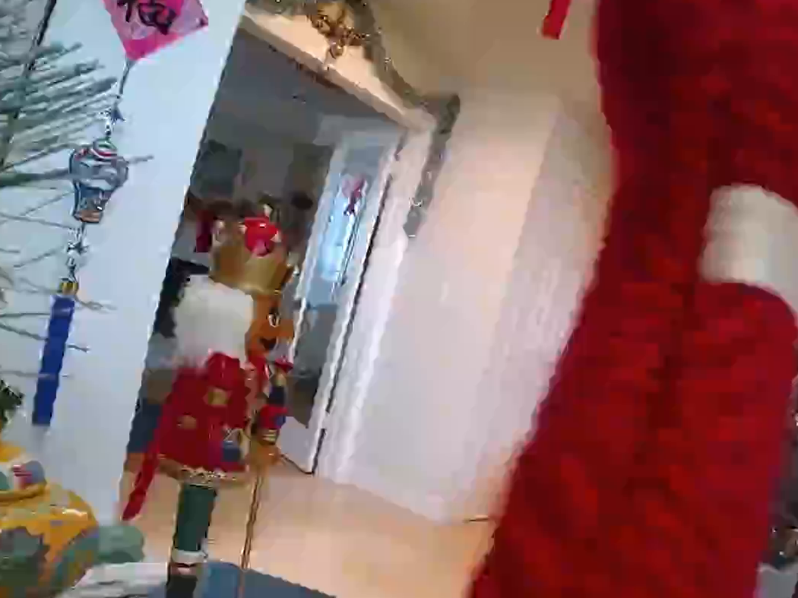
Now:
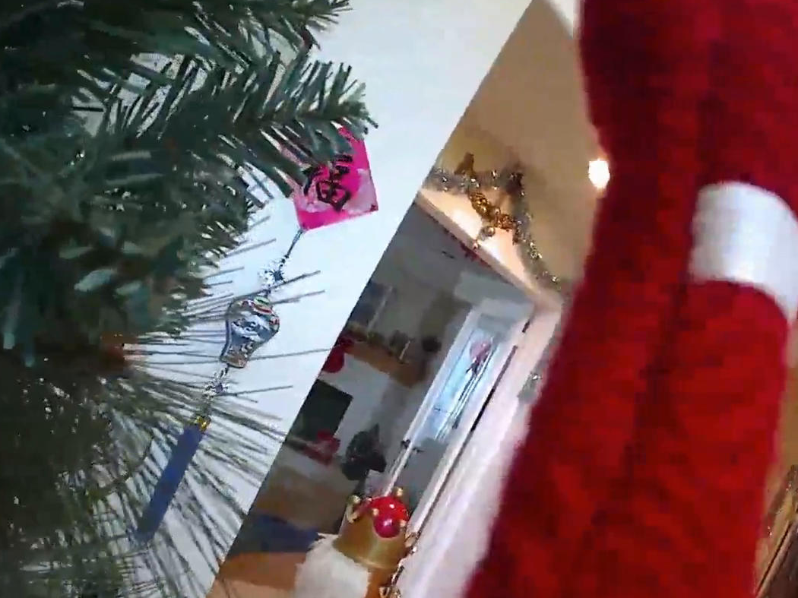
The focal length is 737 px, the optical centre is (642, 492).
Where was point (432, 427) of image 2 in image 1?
[320, 291]
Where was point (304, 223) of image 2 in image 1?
[132, 54]
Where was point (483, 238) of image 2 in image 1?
[331, 60]
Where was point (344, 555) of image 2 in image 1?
[220, 284]
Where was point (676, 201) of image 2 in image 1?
moved
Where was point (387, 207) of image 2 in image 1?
[217, 20]
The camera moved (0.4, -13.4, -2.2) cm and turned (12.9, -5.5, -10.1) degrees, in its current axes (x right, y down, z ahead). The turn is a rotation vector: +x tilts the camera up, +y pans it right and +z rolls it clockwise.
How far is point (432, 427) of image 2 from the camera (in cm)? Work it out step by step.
In image 1: (320, 291)
Lens distortion: too large to triangulate
Estimated depth: about 445.5 cm
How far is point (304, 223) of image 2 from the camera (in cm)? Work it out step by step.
In image 1: (132, 54)
Lens distortion: too large to triangulate
Estimated depth: about 171.8 cm
